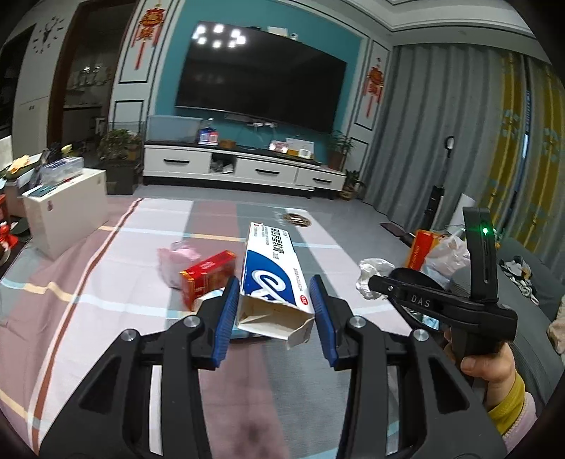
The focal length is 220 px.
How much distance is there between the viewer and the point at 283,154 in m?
2.149

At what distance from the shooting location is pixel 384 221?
7.439 feet

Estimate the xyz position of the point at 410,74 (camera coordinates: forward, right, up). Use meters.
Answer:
(1.800, 1.726, 1.918)

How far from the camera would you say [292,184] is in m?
2.158

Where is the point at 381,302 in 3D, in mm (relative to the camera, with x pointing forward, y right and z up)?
(366, 210, -147)

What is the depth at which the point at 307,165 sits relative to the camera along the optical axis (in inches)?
83.04

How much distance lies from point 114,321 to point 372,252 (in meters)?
1.608

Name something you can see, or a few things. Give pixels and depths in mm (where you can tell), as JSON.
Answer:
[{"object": "pink wad", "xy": [177, 261], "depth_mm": 284}, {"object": "grey sofa", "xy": [545, 280]}, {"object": "white box", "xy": [67, 209]}, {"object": "long white-and-blue toothpaste box", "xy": [270, 272], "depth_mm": 124}]

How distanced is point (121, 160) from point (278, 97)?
161.8 cm

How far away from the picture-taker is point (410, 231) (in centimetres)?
208.5

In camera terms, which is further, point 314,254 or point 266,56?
point 266,56

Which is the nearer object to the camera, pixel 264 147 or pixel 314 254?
pixel 314 254

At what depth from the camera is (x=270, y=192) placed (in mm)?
2163

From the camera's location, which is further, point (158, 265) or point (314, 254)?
point (314, 254)

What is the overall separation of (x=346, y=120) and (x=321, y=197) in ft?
3.307

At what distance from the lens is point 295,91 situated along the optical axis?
192.4 cm

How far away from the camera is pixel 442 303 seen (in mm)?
122

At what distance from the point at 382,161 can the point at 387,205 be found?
577 mm
